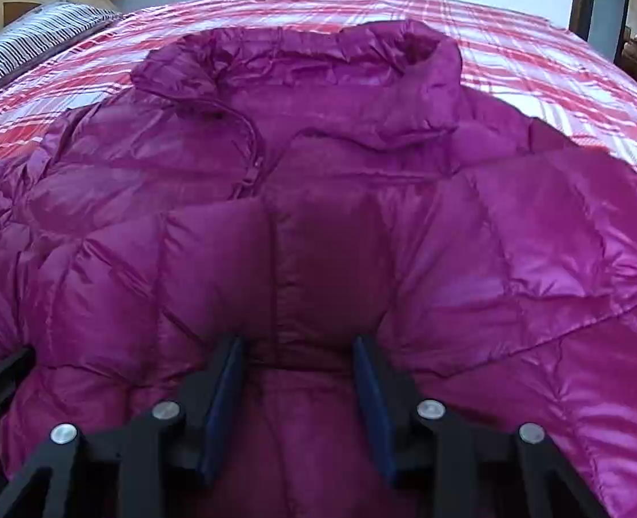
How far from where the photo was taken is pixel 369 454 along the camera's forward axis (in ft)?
0.29

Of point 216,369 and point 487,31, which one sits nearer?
point 216,369

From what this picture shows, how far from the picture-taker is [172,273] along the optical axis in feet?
0.40

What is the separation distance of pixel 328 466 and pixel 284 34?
0.979 feet

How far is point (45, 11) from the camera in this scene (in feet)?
2.35

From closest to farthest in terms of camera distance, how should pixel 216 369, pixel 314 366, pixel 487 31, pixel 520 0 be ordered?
1. pixel 216 369
2. pixel 314 366
3. pixel 487 31
4. pixel 520 0

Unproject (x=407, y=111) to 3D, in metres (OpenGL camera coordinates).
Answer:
(0.045, 0.073, -0.161)

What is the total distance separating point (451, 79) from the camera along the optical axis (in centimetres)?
16.3

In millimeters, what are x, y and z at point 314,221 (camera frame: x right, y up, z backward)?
(-2, 14, -134)

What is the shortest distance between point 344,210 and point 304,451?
0.09m

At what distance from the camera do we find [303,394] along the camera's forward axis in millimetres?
108

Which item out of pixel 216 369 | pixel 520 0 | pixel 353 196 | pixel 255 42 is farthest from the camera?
pixel 520 0

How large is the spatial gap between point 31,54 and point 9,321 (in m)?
1.08

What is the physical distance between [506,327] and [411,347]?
35 mm

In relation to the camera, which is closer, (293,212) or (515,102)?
(293,212)

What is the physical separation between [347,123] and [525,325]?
14.2cm

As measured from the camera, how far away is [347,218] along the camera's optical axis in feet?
0.45

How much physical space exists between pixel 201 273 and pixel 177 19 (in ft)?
2.79

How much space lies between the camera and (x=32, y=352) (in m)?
0.11

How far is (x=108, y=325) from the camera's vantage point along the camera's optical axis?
4.24 inches

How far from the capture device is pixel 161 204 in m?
0.16

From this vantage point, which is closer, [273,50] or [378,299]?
[378,299]

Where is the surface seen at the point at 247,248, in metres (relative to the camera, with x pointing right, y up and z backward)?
(-0.026, 0.004, -0.126)
